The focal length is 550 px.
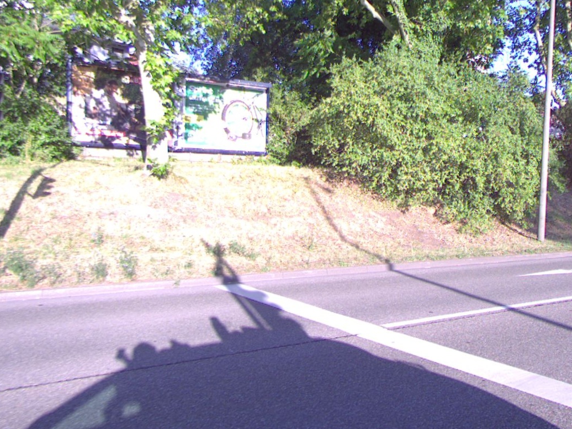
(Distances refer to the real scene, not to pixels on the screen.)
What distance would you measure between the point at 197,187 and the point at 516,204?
31.7 ft

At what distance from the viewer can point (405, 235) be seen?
15.4 m

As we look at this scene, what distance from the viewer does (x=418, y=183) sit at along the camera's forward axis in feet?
52.8

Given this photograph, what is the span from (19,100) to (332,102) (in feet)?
34.2

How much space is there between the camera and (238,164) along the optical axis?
1808cm

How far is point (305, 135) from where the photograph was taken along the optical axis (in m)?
23.5

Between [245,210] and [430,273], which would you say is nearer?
[430,273]

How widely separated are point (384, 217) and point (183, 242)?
7081 mm

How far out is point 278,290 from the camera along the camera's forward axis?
8510 mm

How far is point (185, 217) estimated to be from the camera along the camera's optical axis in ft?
42.3

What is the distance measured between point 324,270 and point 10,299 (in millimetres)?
5352

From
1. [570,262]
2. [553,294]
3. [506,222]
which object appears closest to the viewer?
[553,294]

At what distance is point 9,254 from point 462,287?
23.0 feet

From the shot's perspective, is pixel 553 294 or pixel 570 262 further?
pixel 570 262

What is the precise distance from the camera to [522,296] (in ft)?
27.1

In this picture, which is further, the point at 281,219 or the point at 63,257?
the point at 281,219

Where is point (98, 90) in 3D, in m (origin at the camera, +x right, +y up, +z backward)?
(-6.49, 4.16, -19.34)

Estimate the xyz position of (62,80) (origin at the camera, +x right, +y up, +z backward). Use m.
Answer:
(-7.66, 4.43, -19.18)

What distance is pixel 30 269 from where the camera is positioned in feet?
27.3

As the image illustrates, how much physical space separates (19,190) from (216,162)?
8126mm

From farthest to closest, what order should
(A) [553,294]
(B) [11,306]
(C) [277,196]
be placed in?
(C) [277,196] → (A) [553,294] → (B) [11,306]

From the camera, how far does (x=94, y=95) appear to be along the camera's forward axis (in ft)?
63.3

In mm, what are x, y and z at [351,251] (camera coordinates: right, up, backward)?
(1473, -798, -12189)
